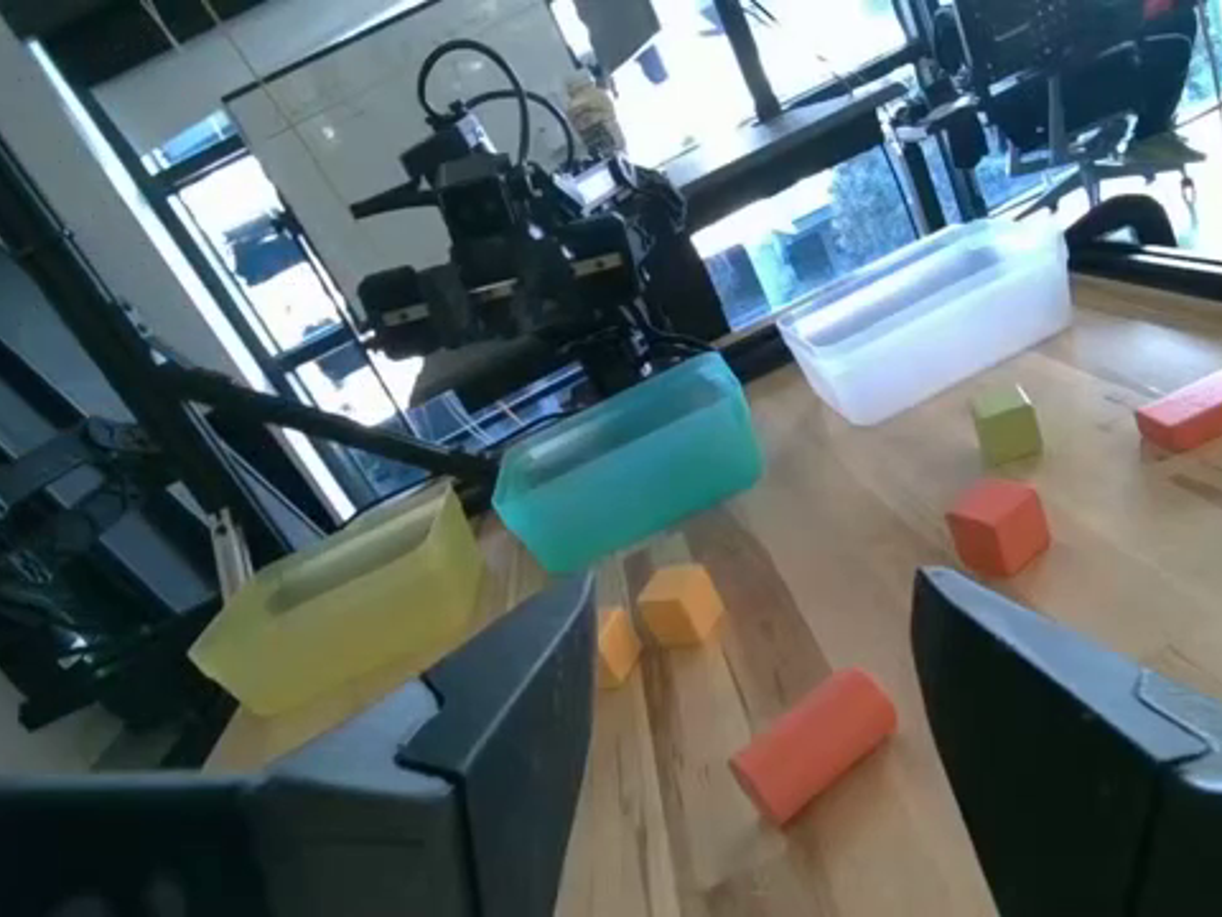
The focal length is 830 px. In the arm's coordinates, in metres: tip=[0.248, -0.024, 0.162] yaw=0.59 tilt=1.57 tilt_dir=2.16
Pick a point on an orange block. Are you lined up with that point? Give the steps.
Orange block: pixel (836, 724)
Where the gripper would land if lowered straight down: below the image
Offset right in the image ~ -0.017 m
Offset up in the image ~ 0.158 m
Image right, in the arm's axes = (cos(yaw), sin(yaw)) = (cos(0.59), sin(0.59)) = (0.831, 0.556)
Image up, in the arm's axes = (-sin(yaw), cos(yaw)) = (-0.556, 0.831)
Move = offset right * image right + offset up * image up = -0.017 * (0.831, 0.556) + 0.158 * (-0.556, 0.831) = (-0.102, 0.122) m
New position = tip + move = (0.248, -0.024) + (-0.102, 0.122) = (0.146, 0.098) m
Distance to move = sqrt((-0.102)**2 + 0.122**2) = 0.159 m
Lined up (within 0.02 m)? 0.159 >= 0.02, so no
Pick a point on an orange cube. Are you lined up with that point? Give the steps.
Orange cube: pixel (678, 602)
Where the gripper would land if lowered straight down: below the image
Offset right in the image ~ -0.080 m
Offset up in the image ~ 0.278 m
Image right, in the arm's axes = (cos(yaw), sin(yaw)) = (cos(0.59), sin(0.59)) = (0.831, 0.556)
Image up, in the arm's axes = (-sin(yaw), cos(yaw)) = (-0.556, 0.831)
Move = offset right * image right + offset up * image up = -0.080 * (0.831, 0.556) + 0.278 * (-0.556, 0.831) = (-0.221, 0.187) m
New position = tip + move = (0.248, -0.024) + (-0.221, 0.187) = (0.027, 0.163) m
Distance to move = sqrt((-0.221)**2 + 0.187**2) = 0.289 m
Lined up (within 0.02 m)? 0.289 >= 0.02, so no
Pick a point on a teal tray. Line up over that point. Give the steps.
Teal tray: pixel (637, 462)
Where the gripper would land if lowered straight down: below the image
Offset right in the image ~ -0.096 m
Offset up in the image ~ 0.418 m
Image right, in the arm's axes = (cos(yaw), sin(yaw)) = (cos(0.59), sin(0.59)) = (0.831, 0.556)
Image up, in the arm's axes = (-sin(yaw), cos(yaw)) = (-0.556, 0.831)
Move = offset right * image right + offset up * image up = -0.096 * (0.831, 0.556) + 0.418 * (-0.556, 0.831) = (-0.312, 0.294) m
New position = tip + move = (0.248, -0.024) + (-0.312, 0.294) = (-0.064, 0.270) m
Distance to move = sqrt((-0.312)**2 + 0.294**2) = 0.429 m
Already lined up (within 0.02 m)? 0.429 >= 0.02, so no
